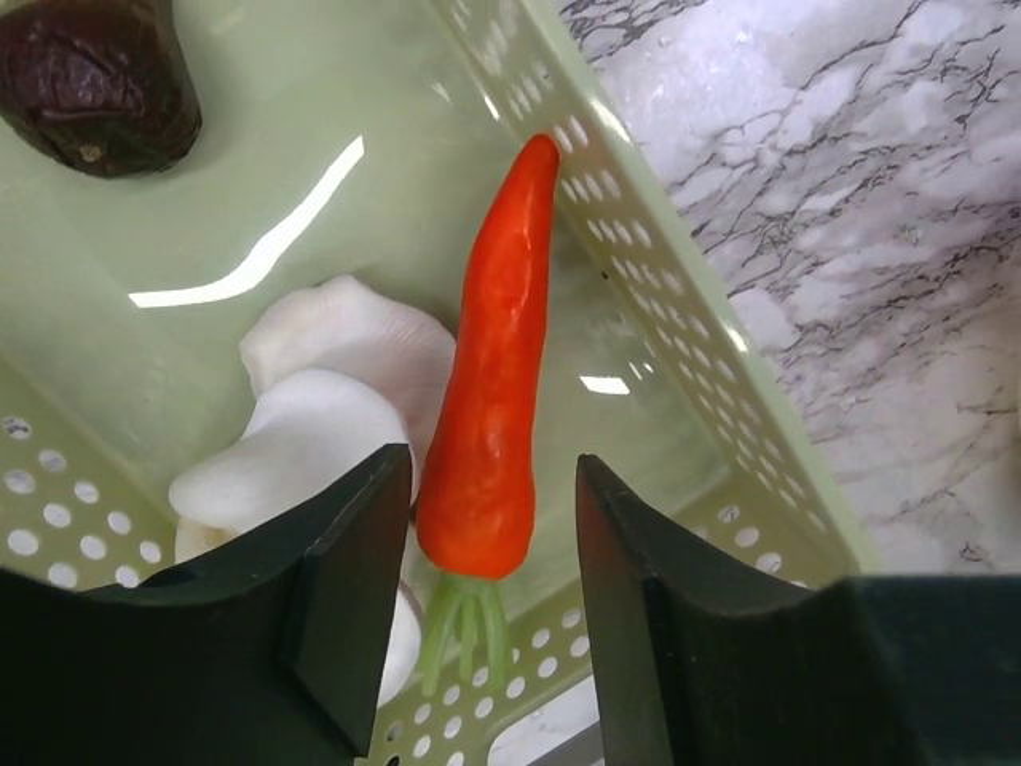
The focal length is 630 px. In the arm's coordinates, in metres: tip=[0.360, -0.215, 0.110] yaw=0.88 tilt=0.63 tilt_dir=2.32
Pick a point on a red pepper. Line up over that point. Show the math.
Red pepper: pixel (495, 351)
Going straight down, the gripper lands at: (479, 414)
Error right in the image ≈ 0.005 m
Error up in the image ≈ 0.021 m
Image right, in the arm's axes = (cos(yaw), sin(yaw)) = (cos(0.88), sin(0.88)) = (0.637, 0.771)
Image up, in the arm's axes = (-sin(yaw), cos(yaw)) = (-0.771, 0.637)
Move = error right * image right + error up * image up = 0.005 * (0.637, 0.771) + 0.021 * (-0.771, 0.637) = (-0.013, 0.017) m
New position = tip + move = (0.360, -0.215) + (-0.013, 0.017) = (0.347, -0.198) m
Distance to move = sqrt((-0.013)^2 + 0.017^2) = 0.021 m
Lined up to begin with (within 0.02 m)? 0.021 >= 0.02, so no
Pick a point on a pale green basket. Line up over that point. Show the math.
Pale green basket: pixel (670, 240)
Going straight down, the gripper lands at: (479, 414)
Error right in the image ≈ 0.044 m
Error up in the image ≈ 0.053 m
Image right, in the arm's axes = (cos(yaw), sin(yaw)) = (cos(0.88), sin(0.88)) = (0.637, 0.771)
Image up, in the arm's axes = (-sin(yaw), cos(yaw)) = (-0.771, 0.637)
Move = error right * image right + error up * image up = 0.044 * (0.637, 0.771) + 0.053 * (-0.771, 0.637) = (-0.013, 0.068) m
New position = tip + move = (0.360, -0.215) + (-0.013, 0.068) = (0.347, -0.147) m
Distance to move = sqrt((-0.013)^2 + 0.068^2) = 0.069 m
Lined up to begin with (within 0.02 m)? 0.069 >= 0.02, so no
